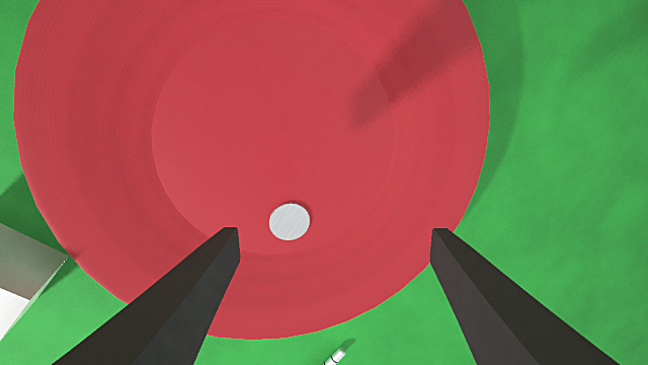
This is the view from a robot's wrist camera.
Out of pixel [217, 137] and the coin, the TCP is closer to the coin.
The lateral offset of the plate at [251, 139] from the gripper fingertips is 44 mm to the left.
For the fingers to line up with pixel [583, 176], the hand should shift 178 mm to the right.
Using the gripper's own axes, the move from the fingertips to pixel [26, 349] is 181 mm to the left, 86 mm down and 27 mm forward.
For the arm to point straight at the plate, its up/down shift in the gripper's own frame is 36 mm up.
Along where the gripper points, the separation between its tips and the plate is 49 mm.
